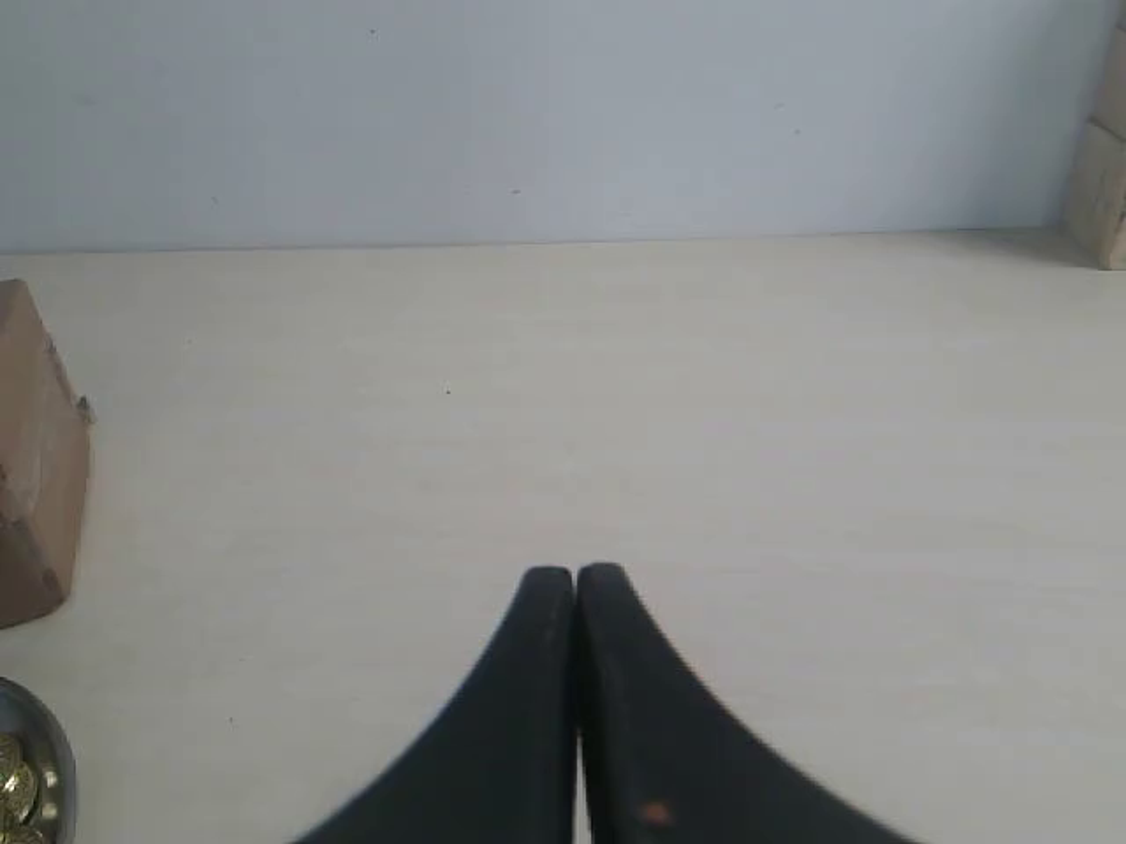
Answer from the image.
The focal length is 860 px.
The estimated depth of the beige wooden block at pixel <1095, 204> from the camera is 59.1 cm.
